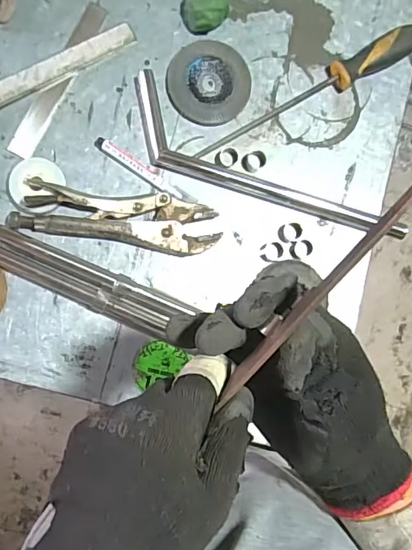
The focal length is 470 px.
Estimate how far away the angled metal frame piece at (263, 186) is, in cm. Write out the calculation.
Edges: (136, 81), (368, 231)
Actual span ≈ 31.8 cm
Span in the image = √((368 − 136)² + (231 − 81)²) = 276 px
Depth = focal length × actual span / span in the image = 470 × 31.8 / 276 = 54.2 cm
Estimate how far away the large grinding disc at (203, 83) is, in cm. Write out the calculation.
Edges: (208, 39), (208, 126)
Actual span ≈ 10.0 cm
Span in the image = 126 − 39 = 87 px
Depth = focal length × actual span / span in the image = 470 × 10.0 / 87 = 54.0 cm
